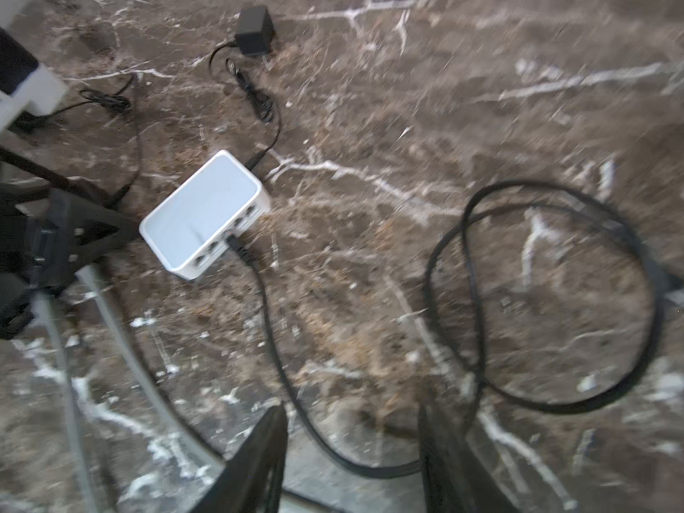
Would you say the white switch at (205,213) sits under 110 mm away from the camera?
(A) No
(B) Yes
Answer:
(A) No
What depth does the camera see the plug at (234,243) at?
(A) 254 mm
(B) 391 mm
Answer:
(A) 254 mm
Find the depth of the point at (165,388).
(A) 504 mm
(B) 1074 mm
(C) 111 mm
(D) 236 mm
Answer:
(D) 236 mm
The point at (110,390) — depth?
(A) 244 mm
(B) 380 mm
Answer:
(A) 244 mm
